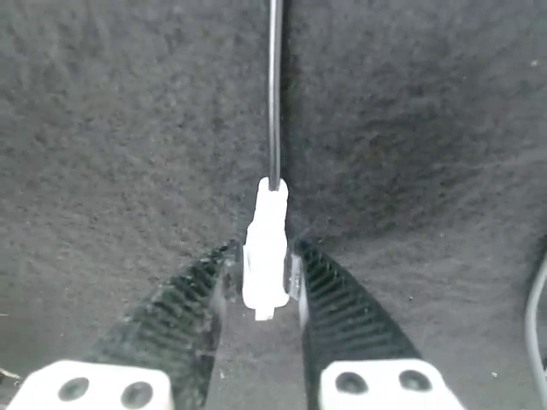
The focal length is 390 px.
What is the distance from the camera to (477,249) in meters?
0.13

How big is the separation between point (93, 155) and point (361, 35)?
7.6cm

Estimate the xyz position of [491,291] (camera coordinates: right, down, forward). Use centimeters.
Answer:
(8.1, 3.3, 14.1)

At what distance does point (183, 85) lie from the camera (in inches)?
3.60

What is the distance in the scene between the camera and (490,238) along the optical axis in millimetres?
122

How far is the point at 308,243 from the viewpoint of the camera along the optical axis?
0.12m

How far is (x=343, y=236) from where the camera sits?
124 mm

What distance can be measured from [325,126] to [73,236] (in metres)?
0.09

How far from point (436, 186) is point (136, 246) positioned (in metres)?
0.10

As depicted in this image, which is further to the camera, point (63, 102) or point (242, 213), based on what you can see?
point (242, 213)

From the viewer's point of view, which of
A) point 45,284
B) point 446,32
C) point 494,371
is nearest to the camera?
point 446,32

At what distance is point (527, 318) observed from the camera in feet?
0.49

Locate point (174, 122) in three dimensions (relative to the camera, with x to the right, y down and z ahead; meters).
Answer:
(-0.024, -0.020, 0.099)

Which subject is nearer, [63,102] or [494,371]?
[63,102]

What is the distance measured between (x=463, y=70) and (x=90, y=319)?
6.73 inches

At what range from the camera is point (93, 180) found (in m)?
0.11

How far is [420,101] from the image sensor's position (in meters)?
0.09

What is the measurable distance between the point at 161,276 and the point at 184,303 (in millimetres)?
53

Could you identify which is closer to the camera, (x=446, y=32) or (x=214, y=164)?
(x=446, y=32)

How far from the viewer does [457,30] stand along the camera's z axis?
0.261 ft

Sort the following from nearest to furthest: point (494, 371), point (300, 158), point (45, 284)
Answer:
point (300, 158)
point (45, 284)
point (494, 371)

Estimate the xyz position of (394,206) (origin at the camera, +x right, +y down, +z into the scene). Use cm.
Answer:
(3.7, 0.2, 11.4)

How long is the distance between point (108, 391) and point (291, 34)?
0.08 metres
